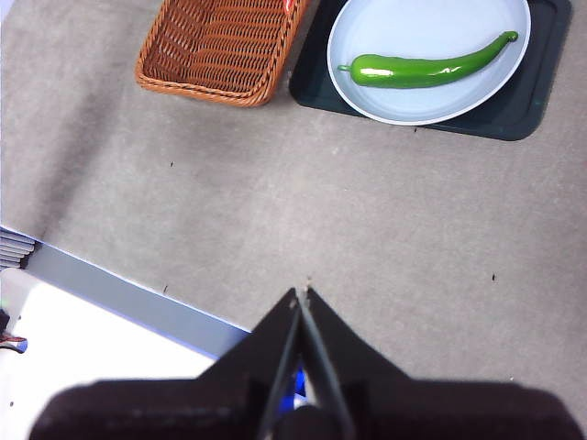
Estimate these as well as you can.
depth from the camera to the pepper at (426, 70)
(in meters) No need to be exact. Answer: 0.41
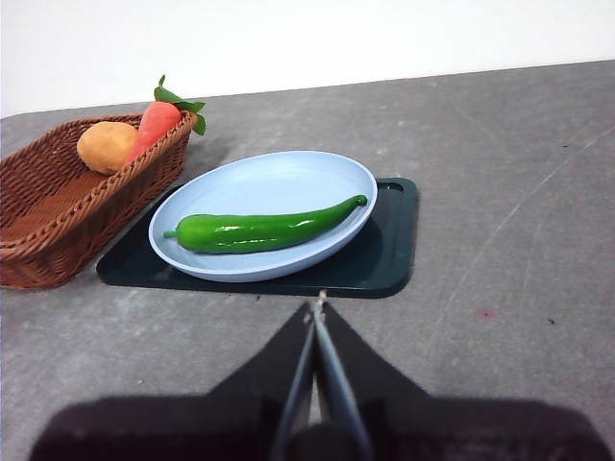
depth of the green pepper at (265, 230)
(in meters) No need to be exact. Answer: 0.34
